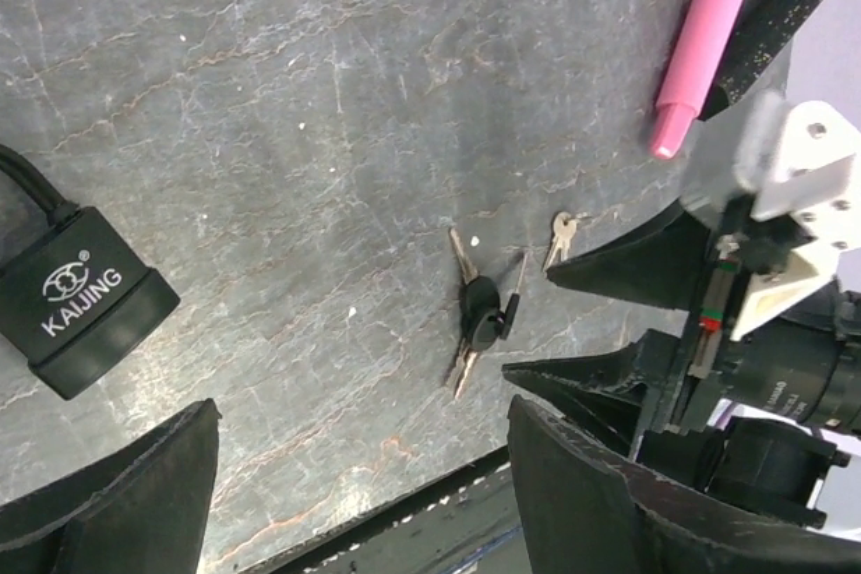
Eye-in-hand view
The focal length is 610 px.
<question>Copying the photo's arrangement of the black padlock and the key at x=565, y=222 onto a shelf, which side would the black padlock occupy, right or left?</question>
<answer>Left</answer>
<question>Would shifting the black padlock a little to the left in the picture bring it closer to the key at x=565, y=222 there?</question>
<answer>No</answer>
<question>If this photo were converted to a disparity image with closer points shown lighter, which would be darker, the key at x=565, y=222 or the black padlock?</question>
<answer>The key</answer>
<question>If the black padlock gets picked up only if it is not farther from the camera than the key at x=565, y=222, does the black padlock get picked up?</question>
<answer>Yes</answer>
